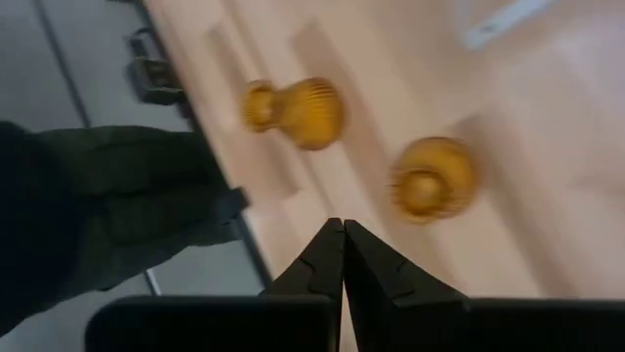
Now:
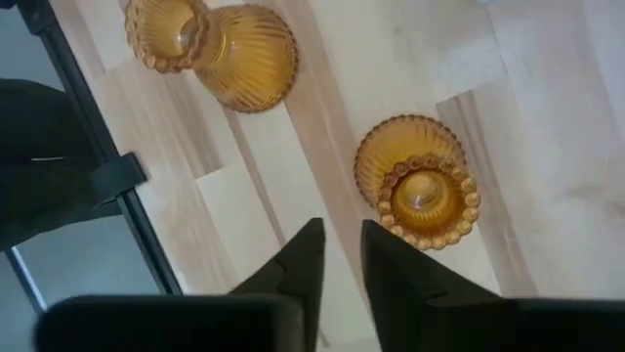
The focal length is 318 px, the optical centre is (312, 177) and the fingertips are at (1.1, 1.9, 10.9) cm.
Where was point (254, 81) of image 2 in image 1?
[316, 129]
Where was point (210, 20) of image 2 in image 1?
[284, 95]
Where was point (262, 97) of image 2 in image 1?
[323, 139]
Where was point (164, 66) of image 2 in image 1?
[259, 129]
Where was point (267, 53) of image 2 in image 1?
[322, 109]
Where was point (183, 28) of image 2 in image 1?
[268, 105]
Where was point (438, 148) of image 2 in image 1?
[450, 155]
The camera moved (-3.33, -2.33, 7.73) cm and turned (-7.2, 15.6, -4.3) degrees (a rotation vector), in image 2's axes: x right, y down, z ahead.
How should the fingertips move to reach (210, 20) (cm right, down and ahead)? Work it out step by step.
Same point in image 1: (284, 95)
Lens distortion: small, but the shift is too small to rely on once the turn is undone
Estimated depth ≈ 13.9 cm
Right of the camera = (x - centre x) × depth / focal length = (210 - 312) × 13.9 / 318 = -4.5 cm
Down from the camera = (y - centre y) × depth / focal length = (20 - 177) × 13.9 / 318 = -6.9 cm
From the fingertips = (right, down, depth) - fingertips = (-4.5, -6.9, 13.9) - (1.1, 1.9, 10.9) = (-5.6, -8.8, 3.0) cm
Would the fingertips close on that exact spot? no
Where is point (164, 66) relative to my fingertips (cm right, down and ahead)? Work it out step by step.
Same point in image 1: (259, 129)
Lens distortion: small
With the camera's turn undone = (259, 129) rotated by (7.2, -15.6, 4.3) degrees = (166, 73)
Parallax in y = 73 - 66 = 7 px, too small to triangulate
Estimated depth ≈ 13.8 cm
Right of the camera = (x - centre x) × depth / focal length = (164 - 312) × 13.8 / 318 = -6.4 cm
Down from the camera = (y - centre y) × depth / focal length = (66 - 177) × 13.8 / 318 = -4.8 cm
From the fingertips = (right, down, depth) - fingertips = (-6.4, -4.8, 13.8) - (1.1, 1.9, 10.9) = (-7.5, -6.7, 2.9) cm
Would the fingertips close on that exact spot? no
